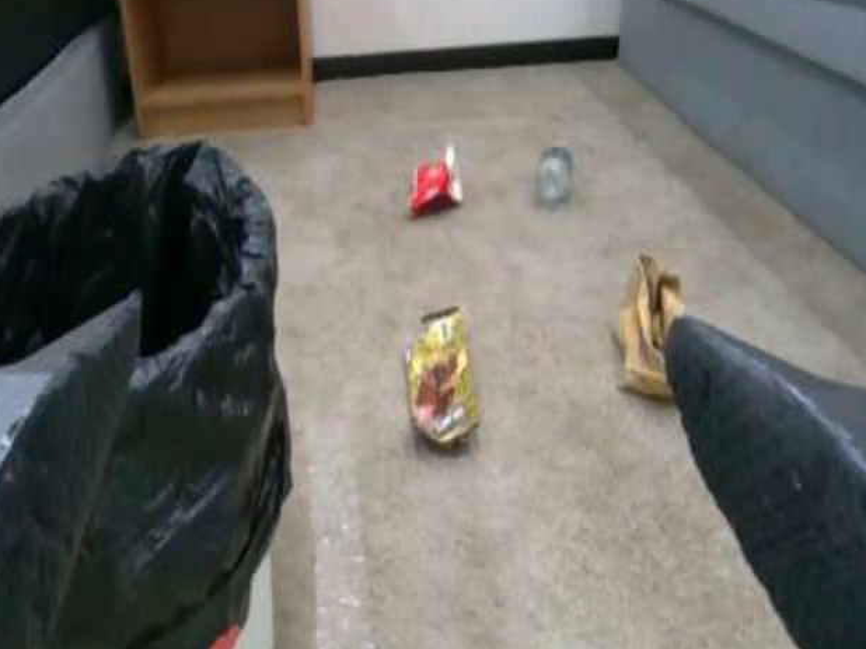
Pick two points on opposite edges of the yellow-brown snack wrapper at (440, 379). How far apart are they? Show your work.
Physical size ≈ 7.3 cm
Edges: (407, 385), (471, 375)
Size in the image = √((471 - 407)² + (385 - 375)²) = 65 px
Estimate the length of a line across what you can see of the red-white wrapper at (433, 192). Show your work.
Physical size ≈ 8.3 cm
Edges: (427, 161), (438, 211)
Size in the image = √((438 - 427)² + (211 - 161)²) = 51 px
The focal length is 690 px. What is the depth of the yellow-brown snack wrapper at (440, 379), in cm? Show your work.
Depth = focal length · physical size / size in the image = 690 · 7.3 / 65 = 77.5 cm
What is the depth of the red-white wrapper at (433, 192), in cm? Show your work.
Depth = focal length · physical size / size in the image = 690 · 8.3 / 51 = 112.3 cm
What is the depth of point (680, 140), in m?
1.358
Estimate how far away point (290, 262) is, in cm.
106.5
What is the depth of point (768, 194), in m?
1.136
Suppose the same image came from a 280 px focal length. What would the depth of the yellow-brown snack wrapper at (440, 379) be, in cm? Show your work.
Depth = focal length · physical size / size in the image = 280 · 7.3 / 65 = 31.4 cm
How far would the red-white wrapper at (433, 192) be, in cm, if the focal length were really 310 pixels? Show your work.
Depth = focal length · physical size / size in the image = 310 · 8.3 / 51 = 50.5 cm
